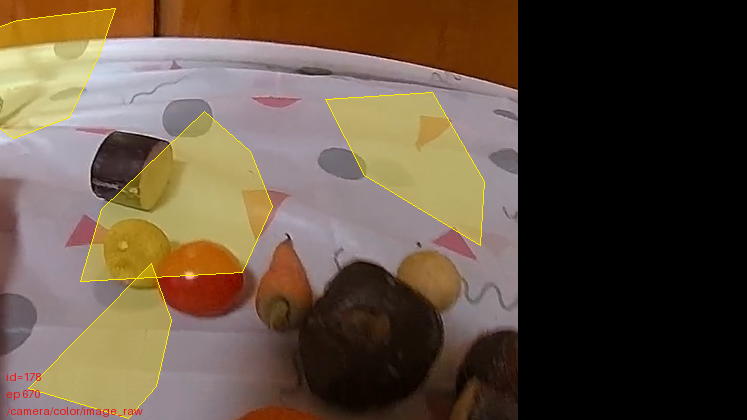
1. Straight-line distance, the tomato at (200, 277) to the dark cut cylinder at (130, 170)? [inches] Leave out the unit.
2.9
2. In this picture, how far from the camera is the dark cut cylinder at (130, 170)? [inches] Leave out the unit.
8.2
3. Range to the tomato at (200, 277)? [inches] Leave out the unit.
6.4
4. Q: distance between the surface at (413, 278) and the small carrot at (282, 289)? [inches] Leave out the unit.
2.4
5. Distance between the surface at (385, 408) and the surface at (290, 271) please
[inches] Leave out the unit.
2.3
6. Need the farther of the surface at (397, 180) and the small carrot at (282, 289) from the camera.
surface at (397, 180)
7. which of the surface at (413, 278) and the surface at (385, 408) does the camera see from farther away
surface at (413, 278)
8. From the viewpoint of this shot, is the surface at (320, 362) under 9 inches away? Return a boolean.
True
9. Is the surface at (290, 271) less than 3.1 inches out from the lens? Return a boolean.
False
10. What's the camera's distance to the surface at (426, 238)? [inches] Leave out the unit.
9.3
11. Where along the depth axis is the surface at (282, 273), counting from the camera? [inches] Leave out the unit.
6.7
